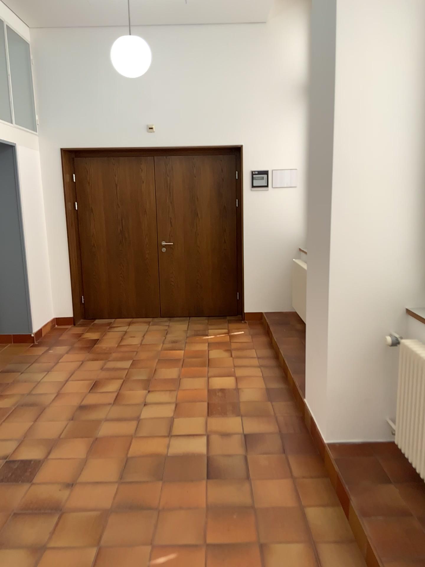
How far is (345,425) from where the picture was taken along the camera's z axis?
2852 millimetres

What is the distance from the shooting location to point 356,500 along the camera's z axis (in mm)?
2281

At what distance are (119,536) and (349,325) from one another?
1645 millimetres

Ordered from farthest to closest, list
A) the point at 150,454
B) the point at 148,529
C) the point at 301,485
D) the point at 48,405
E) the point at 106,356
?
the point at 106,356, the point at 48,405, the point at 150,454, the point at 301,485, the point at 148,529

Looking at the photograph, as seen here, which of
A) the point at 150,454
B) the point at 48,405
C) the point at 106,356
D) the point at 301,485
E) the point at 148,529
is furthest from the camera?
the point at 106,356

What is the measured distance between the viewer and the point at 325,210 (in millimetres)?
2736

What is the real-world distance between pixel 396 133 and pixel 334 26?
65 centimetres

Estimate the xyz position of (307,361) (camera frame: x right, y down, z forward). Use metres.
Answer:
(0.61, 0.53, 2.97)

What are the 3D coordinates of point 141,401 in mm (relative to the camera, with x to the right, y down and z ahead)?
(-546, 965, 3676)

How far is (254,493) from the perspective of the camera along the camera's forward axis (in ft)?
8.28

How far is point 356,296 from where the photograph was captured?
8.91 ft

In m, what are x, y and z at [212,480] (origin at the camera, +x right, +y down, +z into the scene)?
(0.01, 1.14, 2.65)

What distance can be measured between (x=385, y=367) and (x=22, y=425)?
2.46 metres

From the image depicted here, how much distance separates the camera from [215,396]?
147 inches

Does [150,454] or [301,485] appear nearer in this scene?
[301,485]

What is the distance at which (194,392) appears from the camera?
3.84m

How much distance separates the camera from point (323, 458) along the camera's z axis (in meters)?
2.80

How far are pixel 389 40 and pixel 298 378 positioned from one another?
8.48 ft

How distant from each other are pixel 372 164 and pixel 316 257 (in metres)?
0.64

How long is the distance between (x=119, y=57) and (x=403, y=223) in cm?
297

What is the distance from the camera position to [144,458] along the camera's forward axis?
9.43 ft
